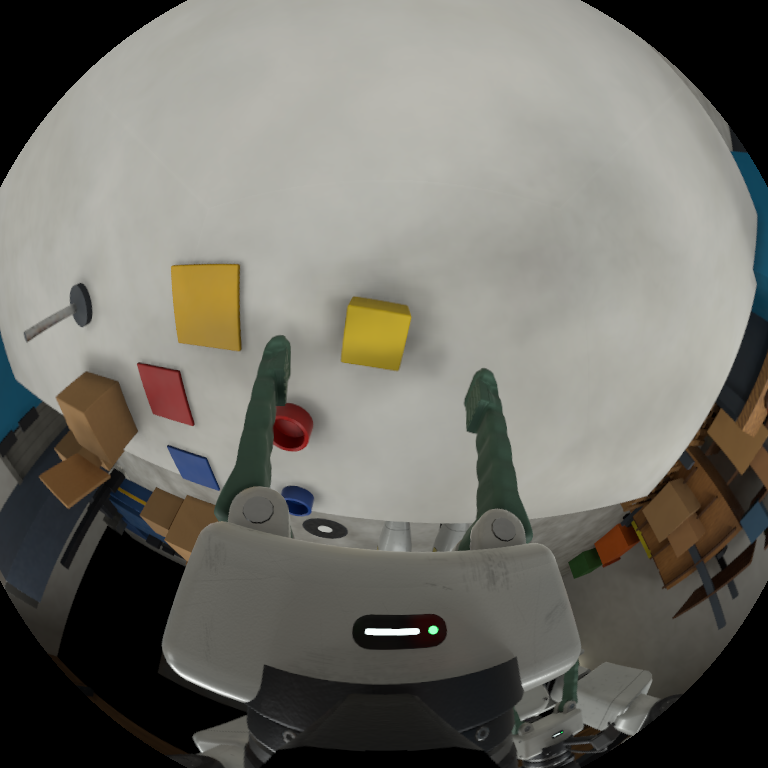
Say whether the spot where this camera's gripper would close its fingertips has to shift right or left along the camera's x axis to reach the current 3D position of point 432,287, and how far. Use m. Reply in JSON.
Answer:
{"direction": "right", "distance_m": 0.043}

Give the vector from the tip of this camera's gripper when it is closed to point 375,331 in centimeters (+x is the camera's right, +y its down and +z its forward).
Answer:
(-0.5, -3.2, 2.2)

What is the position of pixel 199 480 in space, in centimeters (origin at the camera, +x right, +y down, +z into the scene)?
(-33.5, 17.5, 36.6)

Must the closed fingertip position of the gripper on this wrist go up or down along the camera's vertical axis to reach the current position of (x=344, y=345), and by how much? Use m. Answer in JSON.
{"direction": "up", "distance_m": 0.022}

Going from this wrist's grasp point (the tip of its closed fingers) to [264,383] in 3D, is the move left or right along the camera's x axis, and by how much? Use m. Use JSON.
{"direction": "left", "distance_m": 0.058}

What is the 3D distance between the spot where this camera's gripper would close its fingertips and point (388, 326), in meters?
0.041

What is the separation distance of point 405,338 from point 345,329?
4.8cm

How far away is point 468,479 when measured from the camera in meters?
0.350

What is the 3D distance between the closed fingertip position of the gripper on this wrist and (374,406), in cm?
10.9

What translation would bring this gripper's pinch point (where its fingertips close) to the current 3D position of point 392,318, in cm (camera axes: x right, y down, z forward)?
(0.8, -4.1, 1.7)

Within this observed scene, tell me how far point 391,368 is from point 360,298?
0.214ft

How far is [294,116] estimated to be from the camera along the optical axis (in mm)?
126

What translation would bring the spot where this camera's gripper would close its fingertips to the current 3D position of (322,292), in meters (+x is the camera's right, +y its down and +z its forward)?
(-0.053, -0.072, 0.039)

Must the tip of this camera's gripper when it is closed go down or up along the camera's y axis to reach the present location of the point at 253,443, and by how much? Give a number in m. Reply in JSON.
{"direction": "down", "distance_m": 0.031}

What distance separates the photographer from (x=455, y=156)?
0.150m

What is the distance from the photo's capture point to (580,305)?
0.213 metres

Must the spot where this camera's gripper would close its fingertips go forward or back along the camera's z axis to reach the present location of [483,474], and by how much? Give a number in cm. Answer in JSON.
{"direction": "back", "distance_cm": 6.5}

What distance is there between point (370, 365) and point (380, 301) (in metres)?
0.056

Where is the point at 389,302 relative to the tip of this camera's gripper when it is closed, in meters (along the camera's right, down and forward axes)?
(0.006, -0.061, 0.040)

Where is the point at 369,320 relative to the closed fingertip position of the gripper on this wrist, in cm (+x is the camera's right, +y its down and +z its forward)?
(-1.0, -4.0, 1.8)
